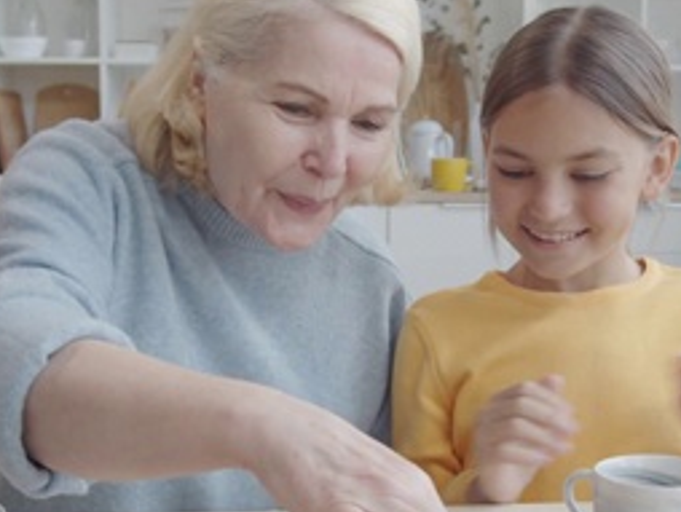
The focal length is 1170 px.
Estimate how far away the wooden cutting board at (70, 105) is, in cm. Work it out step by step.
Edge pixels: (33, 110), (99, 97)
Actual size ≈ 23.8 cm
Size in pixels = √((99 - 33)² + (110 - 97)²) = 67 px
Distance = focal length · actual size / size in pixels = 1170 · 23.8 / 67 = 415.6 cm
